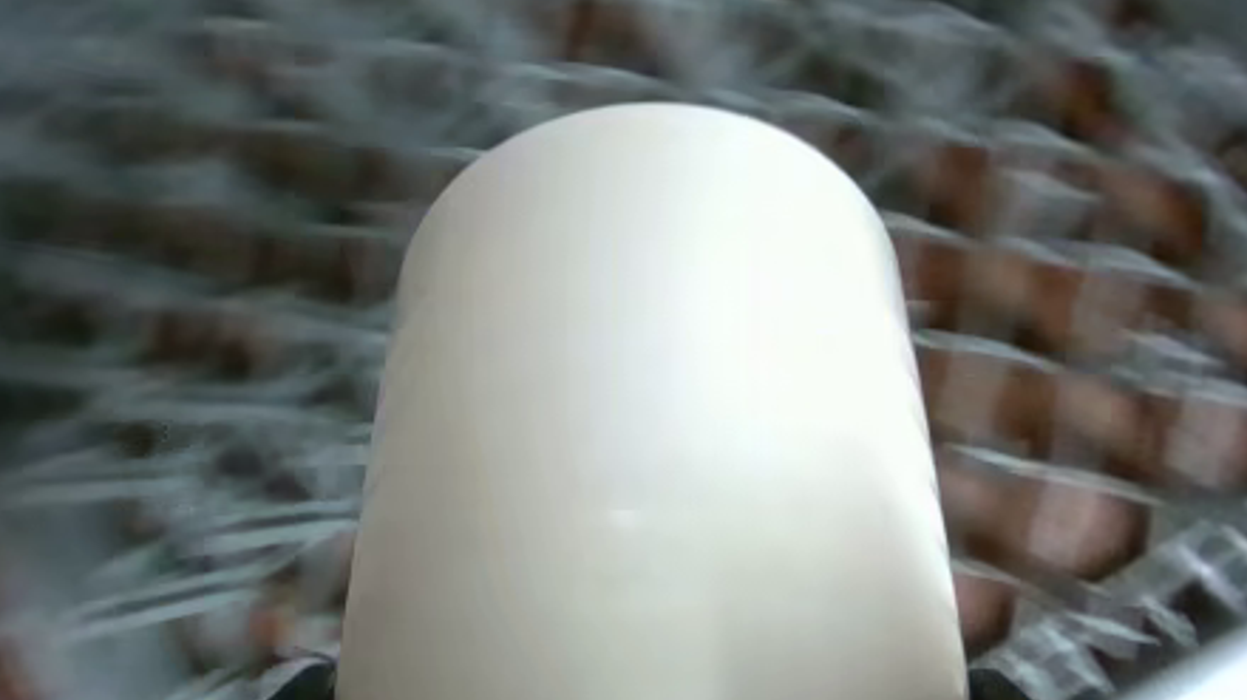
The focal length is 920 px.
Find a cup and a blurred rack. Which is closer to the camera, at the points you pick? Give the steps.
Cup: pixel (656, 443), depth ≈ 8.5 cm
Blurred rack: pixel (63, 301), depth ≈ 39.3 cm
Depths: 8.5 < 39.3
Closer to the camera: cup
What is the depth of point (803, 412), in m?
0.09
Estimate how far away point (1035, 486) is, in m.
0.32
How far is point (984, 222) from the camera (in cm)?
32.9
